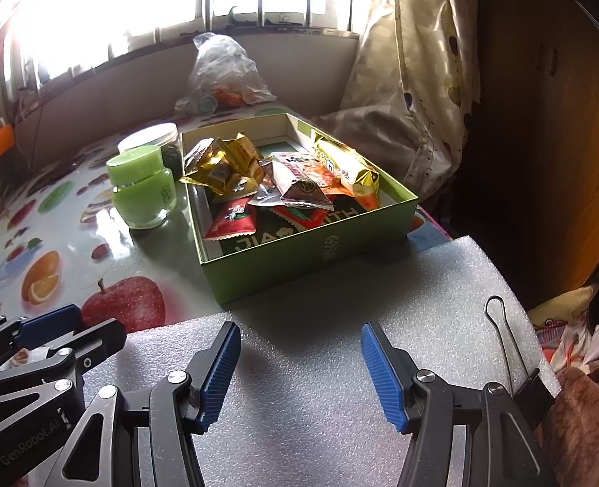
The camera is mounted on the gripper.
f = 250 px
Q1. The green box at <313, 245> is how far from the camera?
[A] 3.8 in
[B] 5.7 in
[C] 8.5 in
[D] 12.8 in
A1. [B] 5.7 in

Q2. Please give distance of the green box at <313, 245> from the snacks at <284, 179>.
[A] 3.1 in
[B] 2.1 in
A2. [B] 2.1 in

Q3. From where this photo was taken, how far away is the snacks at <284, 179>?
[A] 6.6 in
[B] 13.9 in
[C] 29.1 in
A3. [A] 6.6 in

